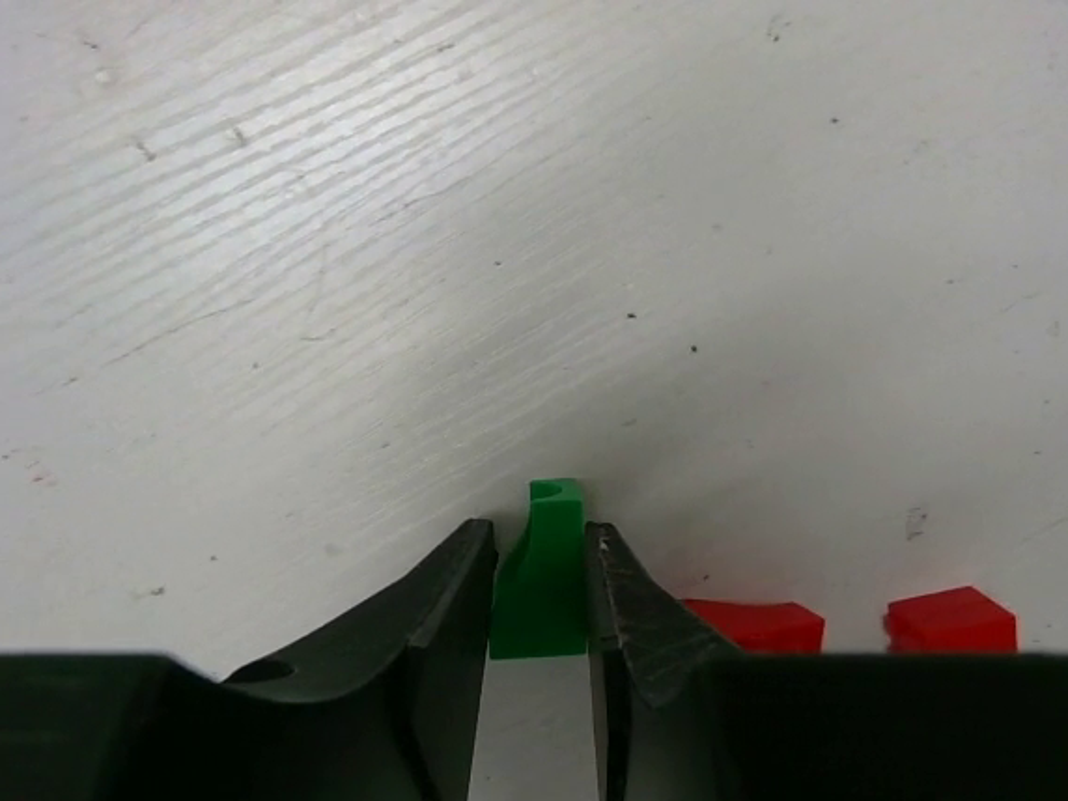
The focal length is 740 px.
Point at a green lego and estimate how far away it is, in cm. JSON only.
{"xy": [536, 620], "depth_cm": 14.9}
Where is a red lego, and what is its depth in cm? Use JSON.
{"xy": [960, 620], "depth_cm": 15.1}
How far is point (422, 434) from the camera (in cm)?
14.7
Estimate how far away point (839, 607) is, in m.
0.161
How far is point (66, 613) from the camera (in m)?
0.150
